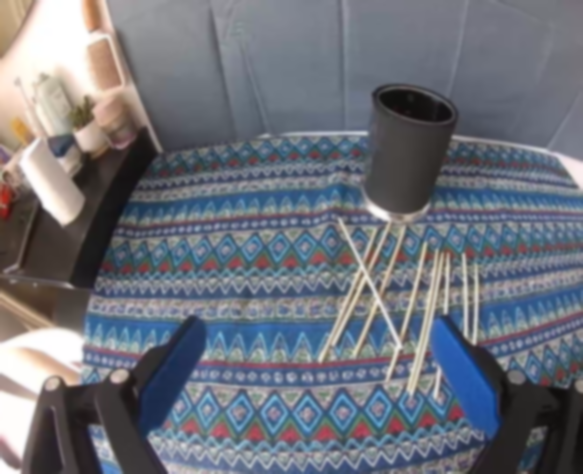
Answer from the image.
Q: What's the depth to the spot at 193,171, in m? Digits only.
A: 0.47
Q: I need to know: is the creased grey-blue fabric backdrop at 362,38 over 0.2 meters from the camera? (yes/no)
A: Yes.
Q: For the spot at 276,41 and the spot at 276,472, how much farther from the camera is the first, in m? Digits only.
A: 0.14
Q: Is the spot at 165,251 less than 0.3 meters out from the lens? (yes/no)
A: No.
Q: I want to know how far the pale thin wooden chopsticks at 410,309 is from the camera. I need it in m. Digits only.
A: 0.29
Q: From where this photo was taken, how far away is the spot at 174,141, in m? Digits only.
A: 0.51
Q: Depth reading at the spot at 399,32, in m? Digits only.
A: 0.32
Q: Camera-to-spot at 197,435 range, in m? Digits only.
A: 0.23
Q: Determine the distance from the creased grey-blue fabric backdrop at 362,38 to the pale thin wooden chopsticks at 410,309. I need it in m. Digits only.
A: 0.40
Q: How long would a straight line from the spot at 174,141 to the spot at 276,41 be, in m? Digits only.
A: 0.29
